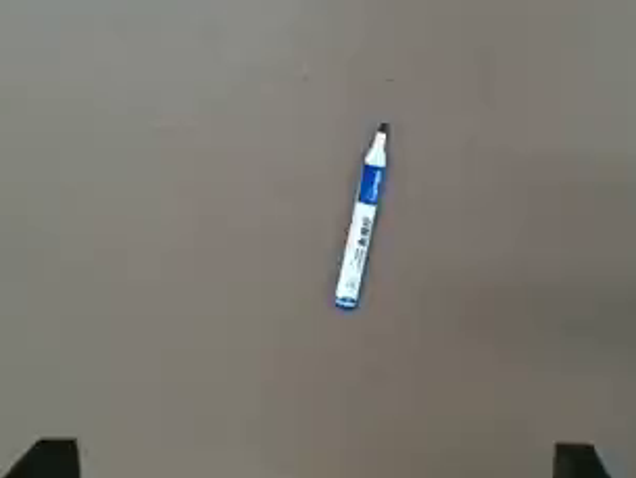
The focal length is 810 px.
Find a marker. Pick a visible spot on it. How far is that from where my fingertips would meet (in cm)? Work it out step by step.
Where the fingertips would meet: at (321, 456), depth ≈ 15.6 cm
Marker: at (372, 170), depth ≈ 57.4 cm
Forward = object depth - fingertip depth = 57.4 - 15.6 = 41.8 cm
Right of the fingertips ≈ 1.4 cm
Down from the fingertips ≈ -6.7 cm
Distance = sqrt(forward^2 + right^2 + down^2) = sqrt(41.8^2 + 1.4^2 + (-6.7)^2) = 42.4 cm
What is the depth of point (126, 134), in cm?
58.7
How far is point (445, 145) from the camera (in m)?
0.58
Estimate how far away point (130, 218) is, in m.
0.59
